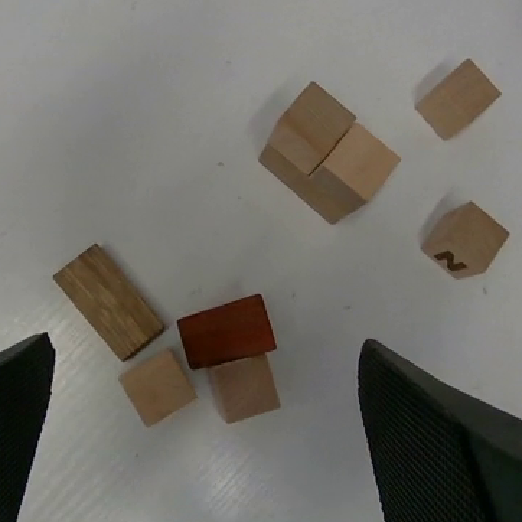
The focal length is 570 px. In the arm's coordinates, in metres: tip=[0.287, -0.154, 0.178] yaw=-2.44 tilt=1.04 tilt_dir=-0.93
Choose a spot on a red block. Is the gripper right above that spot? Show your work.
Red block: pixel (228, 333)
Where the gripper would land: (181, 359)
Gap right in the image ≈ 0.024 m
Gap up in the image ≈ 0.013 m
Image right, in the arm's axes = (cos(yaw), sin(yaw)) = (cos(-2.44), sin(-2.44)) = (-0.764, -0.645)
Image up, in the arm's axes = (-sin(yaw), cos(yaw)) = (0.645, -0.764)
Move = gap right × image right + gap up × image up = 0.024 × (-0.764, -0.645) + 0.013 × (0.645, -0.764) = (-0.010, -0.025) m
New position = tip + move = (0.287, -0.154) + (-0.010, -0.025) = (0.277, -0.179) m
Length of the move = √((-0.010)² + (-0.025)²) = 0.027 m
Lined up (within 0.02 m)? 0.027 ≥ 0.02, so no
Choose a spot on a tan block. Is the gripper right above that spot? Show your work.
Tan block: pixel (465, 241)
Where the gripper would land: (181, 359)
Gap right in the image ≈ 0.156 m
Gap up in the image ≈ 0.067 m
Image right, in the arm's axes = (cos(yaw), sin(yaw)) = (cos(-2.44), sin(-2.44)) = (-0.764, -0.645)
Image up, in the arm's axes = (-sin(yaw), cos(yaw)) = (0.645, -0.764)
Move = gap right × image right + gap up × image up = 0.156 × (-0.764, -0.645) + 0.067 × (0.645, -0.764) = (-0.076, -0.152) m
New position = tip + move = (0.287, -0.154) + (-0.076, -0.152) = (0.211, -0.306) m
Length of the move = √((-0.076)² + (-0.152)²) = 0.170 m
Lined up (within 0.02 m)? 0.170 ≥ 0.02, so no
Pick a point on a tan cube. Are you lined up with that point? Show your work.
Tan cube: pixel (157, 385)
Where the gripper would land: (181, 359)
Gap right in the image ≈ -0.012 m
Gap up in the image ≈ -0.015 m
Image right, in the arm's axes = (cos(yaw), sin(yaw)) = (cos(-2.44), sin(-2.44)) = (-0.764, -0.645)
Image up, in the arm's axes = (-sin(yaw), cos(yaw)) = (0.645, -0.764)
Move = gap right × image right + gap up × image up = -0.012 × (-0.764, -0.645) + (-0.015) × (0.645, -0.764) = (-0.001, 0.019) m
New position = tip + move = (0.287, -0.154) + (-0.001, 0.019) = (0.286, -0.135) m
Length of the move = √((-0.001)² + 0.019²) = 0.019 m
Lined up (within 0.02 m)? 0.019 < 0.02, so yes
